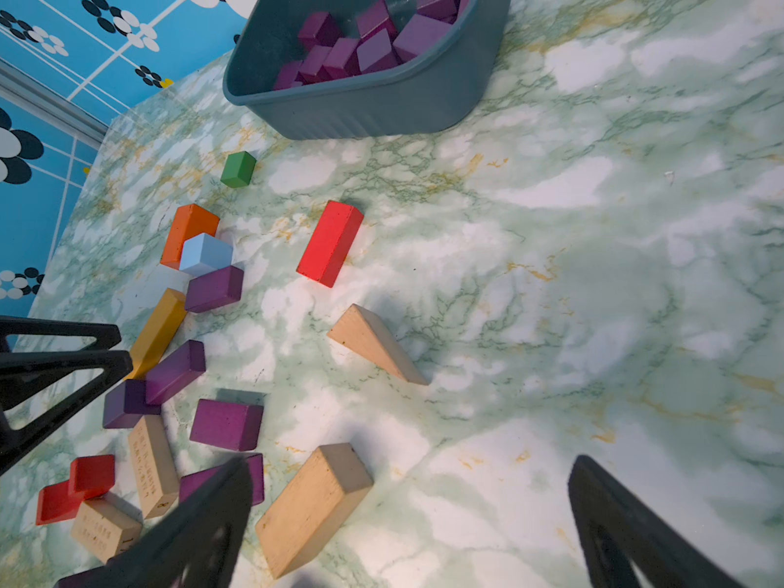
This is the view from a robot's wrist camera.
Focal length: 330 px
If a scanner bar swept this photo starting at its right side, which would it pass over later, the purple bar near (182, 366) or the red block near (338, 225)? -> the purple bar
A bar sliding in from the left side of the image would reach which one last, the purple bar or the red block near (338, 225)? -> the red block
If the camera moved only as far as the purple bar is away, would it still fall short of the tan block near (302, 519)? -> no
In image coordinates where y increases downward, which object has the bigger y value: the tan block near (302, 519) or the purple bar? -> the tan block
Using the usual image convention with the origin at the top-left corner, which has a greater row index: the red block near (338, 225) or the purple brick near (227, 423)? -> the purple brick
